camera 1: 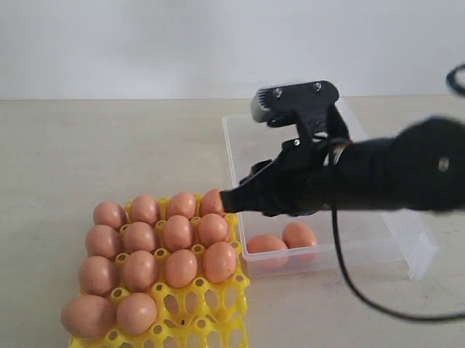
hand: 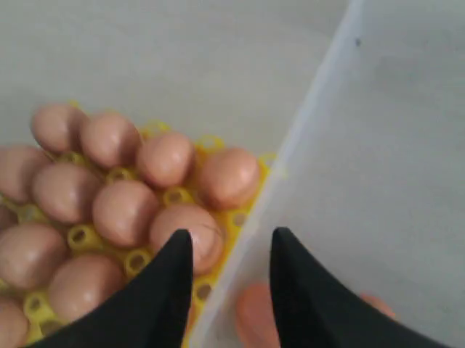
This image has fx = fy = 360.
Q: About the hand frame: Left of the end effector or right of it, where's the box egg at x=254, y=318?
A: right
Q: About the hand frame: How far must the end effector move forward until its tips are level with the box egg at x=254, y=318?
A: 5.7 centimetres
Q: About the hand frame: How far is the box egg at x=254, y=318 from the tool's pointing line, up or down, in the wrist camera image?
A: down 8.4 centimetres
